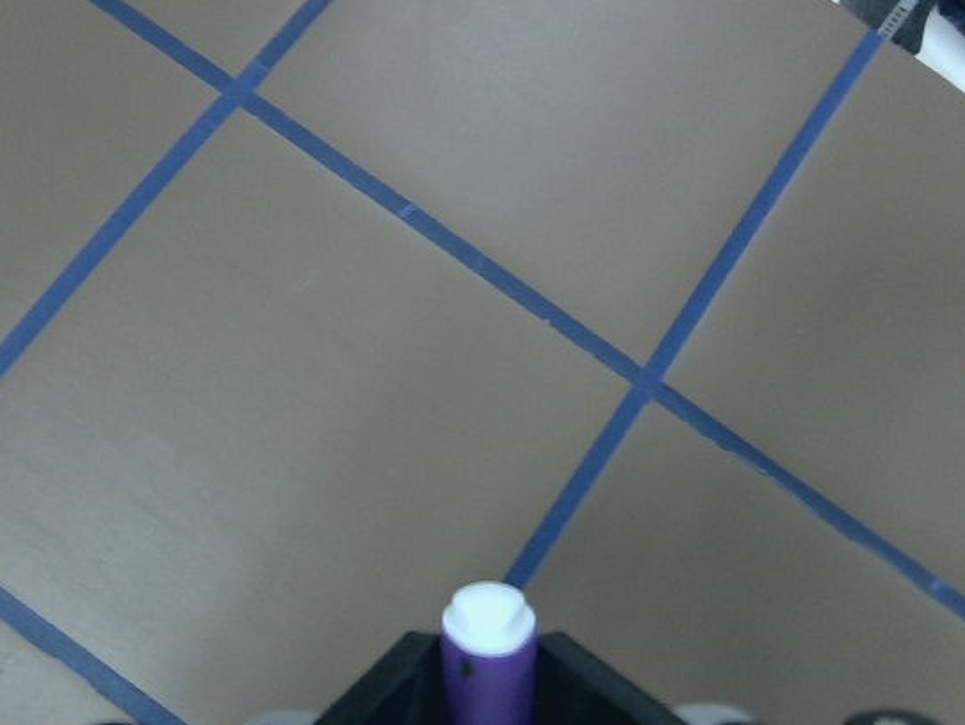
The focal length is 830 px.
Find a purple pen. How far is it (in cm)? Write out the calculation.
Location: (490, 619)
Endpoints: (446, 687), (533, 687)
Size in pixels = 533 - 446 = 87 px
Real size ~ 1.5 cm
Distance = focal length * real size / size in pixels = 830 * 1.5 / 87 = 14.3 cm
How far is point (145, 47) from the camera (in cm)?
39.5
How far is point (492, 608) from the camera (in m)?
0.134
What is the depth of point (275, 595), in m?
0.351
